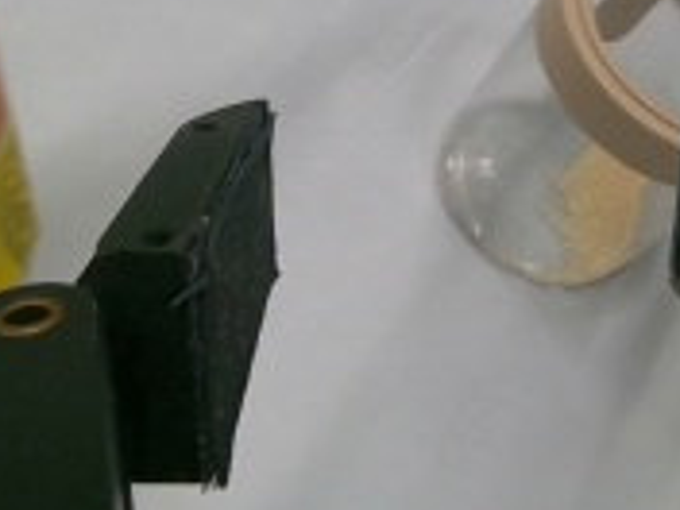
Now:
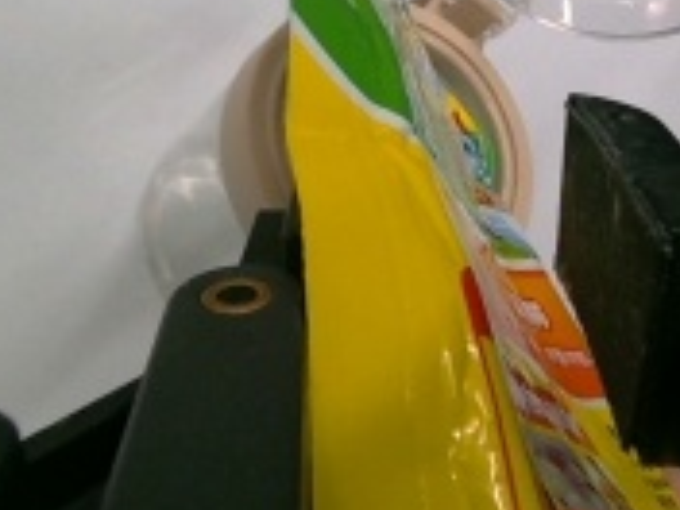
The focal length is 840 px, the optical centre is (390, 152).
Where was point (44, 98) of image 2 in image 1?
[341, 95]
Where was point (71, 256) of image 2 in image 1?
[392, 219]
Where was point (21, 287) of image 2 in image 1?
[360, 247]
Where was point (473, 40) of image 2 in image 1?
out of view
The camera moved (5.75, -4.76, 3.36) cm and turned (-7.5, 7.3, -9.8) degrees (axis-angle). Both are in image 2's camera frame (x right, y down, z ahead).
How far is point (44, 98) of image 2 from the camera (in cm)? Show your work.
Match in image 1: (341, 95)
Lens distortion: small
Corrected for the turn = (341, 95) rotated by (7.5, -7.3, 9.8) degrees = (251, -36)
Shift in x = 251 - 44 = 207 px
Pixels from centre = 251 - 390 = -139 px
Depth = (focal length * move right - pixels from centre * move ahead) / shift = (840 * 5.75 - (-139) * 3.36) / 207 = (4830 - (-467.04)) / 207 = 5297.04 / 207 = 25.6 cm
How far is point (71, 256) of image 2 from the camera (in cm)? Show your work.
Match in image 1: (392, 219)
Lens distortion: small
Corrected for the turn = (392, 219) rotated by (7.5, -7.3, 9.8) degrees = (283, 100)
Shift in x = 283 - 71 = 212 px
Pixels from centre = 283 - 390 = -107 px
Depth = (focal length * move right - pixels from centre * move ahead) / shift = (840 * 5.75 - (-107) * 3.36) / 212 = (4830 - (-359.52)) / 212 = 5189.52 / 212 = 24.5 cm
